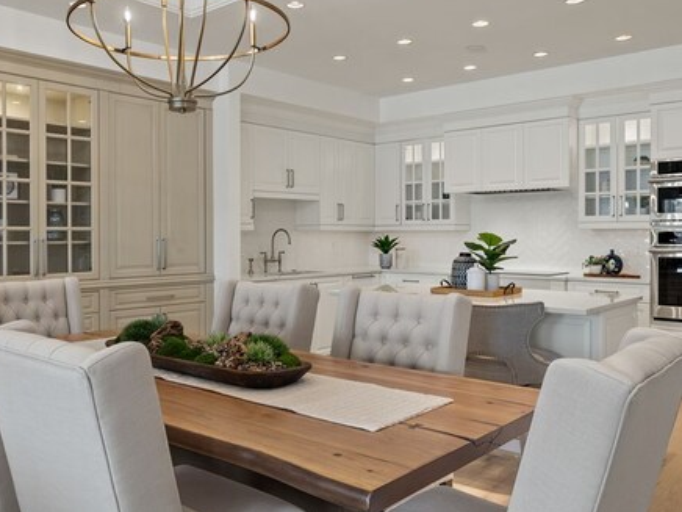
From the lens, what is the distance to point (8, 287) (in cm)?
309

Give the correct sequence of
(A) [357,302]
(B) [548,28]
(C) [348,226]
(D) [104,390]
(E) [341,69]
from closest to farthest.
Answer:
(D) [104,390]
(A) [357,302]
(B) [548,28]
(E) [341,69]
(C) [348,226]

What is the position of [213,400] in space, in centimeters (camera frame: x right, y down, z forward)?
(-38, 43, 186)

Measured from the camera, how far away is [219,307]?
313 cm

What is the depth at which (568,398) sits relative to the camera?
1.02 meters

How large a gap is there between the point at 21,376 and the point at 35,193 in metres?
2.93

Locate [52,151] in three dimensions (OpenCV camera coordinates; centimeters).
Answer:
(-189, -69, 397)

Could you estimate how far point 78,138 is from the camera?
13.4 feet

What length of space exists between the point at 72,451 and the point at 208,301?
3.70 meters

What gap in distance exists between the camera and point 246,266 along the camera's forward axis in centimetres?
578

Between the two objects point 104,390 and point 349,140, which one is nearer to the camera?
point 104,390

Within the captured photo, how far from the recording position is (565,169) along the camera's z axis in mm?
5524

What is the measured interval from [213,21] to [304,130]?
6.77 feet

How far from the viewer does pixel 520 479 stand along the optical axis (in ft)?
3.60

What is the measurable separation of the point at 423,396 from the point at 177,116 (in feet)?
11.4

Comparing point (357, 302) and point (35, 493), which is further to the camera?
point (357, 302)

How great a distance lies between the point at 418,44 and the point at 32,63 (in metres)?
2.70

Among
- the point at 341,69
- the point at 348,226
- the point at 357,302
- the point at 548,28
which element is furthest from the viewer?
the point at 348,226

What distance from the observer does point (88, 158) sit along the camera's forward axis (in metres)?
4.14

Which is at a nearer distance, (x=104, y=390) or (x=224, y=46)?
(x=104, y=390)

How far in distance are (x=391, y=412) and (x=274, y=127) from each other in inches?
167

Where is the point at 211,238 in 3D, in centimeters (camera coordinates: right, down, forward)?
(-103, -14, 495)

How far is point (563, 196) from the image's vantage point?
595 centimetres
